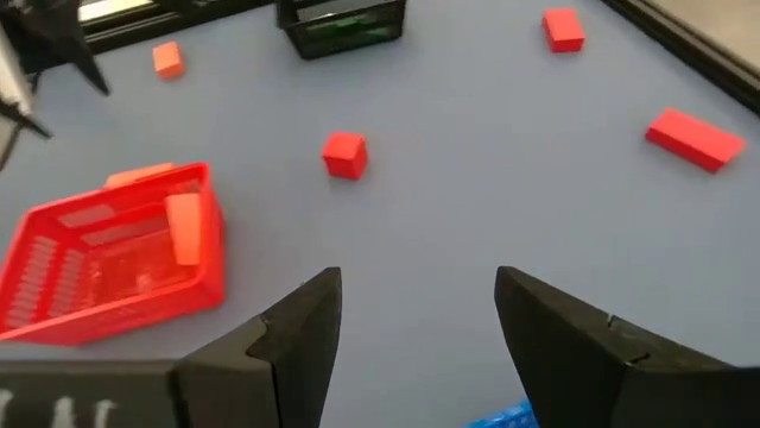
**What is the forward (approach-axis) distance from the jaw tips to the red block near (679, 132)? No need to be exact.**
21 cm

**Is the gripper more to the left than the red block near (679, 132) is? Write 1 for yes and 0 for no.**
1

